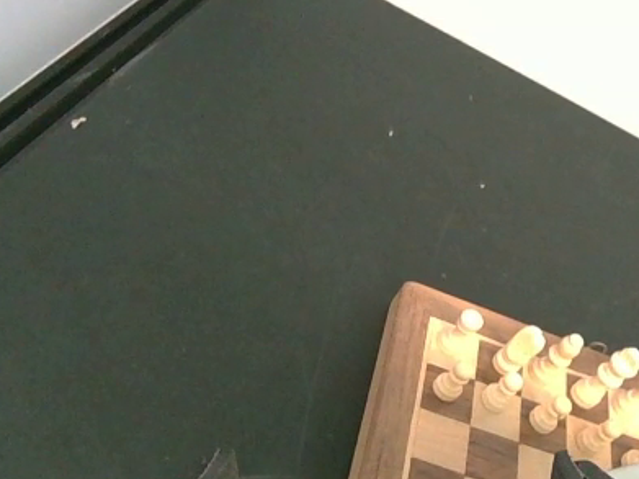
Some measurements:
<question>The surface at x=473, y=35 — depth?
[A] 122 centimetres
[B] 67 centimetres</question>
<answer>[B] 67 centimetres</answer>
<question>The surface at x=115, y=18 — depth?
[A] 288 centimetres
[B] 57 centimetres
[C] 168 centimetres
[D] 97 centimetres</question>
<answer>[B] 57 centimetres</answer>
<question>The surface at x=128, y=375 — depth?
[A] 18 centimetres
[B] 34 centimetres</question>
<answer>[B] 34 centimetres</answer>
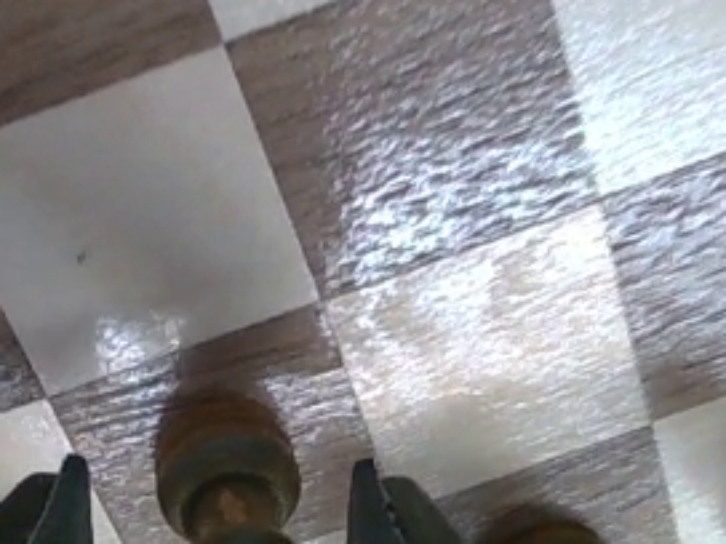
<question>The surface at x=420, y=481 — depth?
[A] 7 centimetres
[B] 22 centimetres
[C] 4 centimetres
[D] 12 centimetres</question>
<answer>[D] 12 centimetres</answer>
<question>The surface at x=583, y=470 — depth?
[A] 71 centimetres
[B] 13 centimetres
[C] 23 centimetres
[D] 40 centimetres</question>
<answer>[B] 13 centimetres</answer>
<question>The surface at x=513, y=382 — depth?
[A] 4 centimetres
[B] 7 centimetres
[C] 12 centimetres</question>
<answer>[C] 12 centimetres</answer>
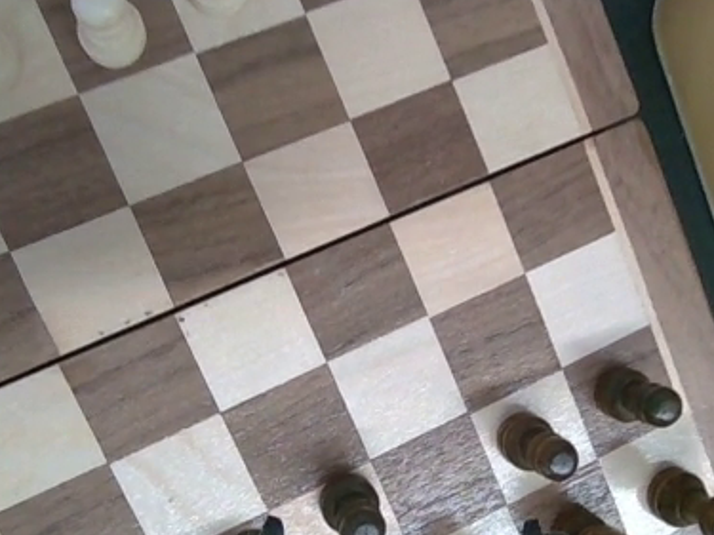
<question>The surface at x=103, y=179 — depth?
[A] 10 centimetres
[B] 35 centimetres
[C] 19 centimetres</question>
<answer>[C] 19 centimetres</answer>
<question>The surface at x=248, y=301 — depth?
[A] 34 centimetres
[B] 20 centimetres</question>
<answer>[B] 20 centimetres</answer>
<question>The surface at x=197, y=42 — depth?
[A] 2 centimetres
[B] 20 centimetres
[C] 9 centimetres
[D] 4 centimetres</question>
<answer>[B] 20 centimetres</answer>
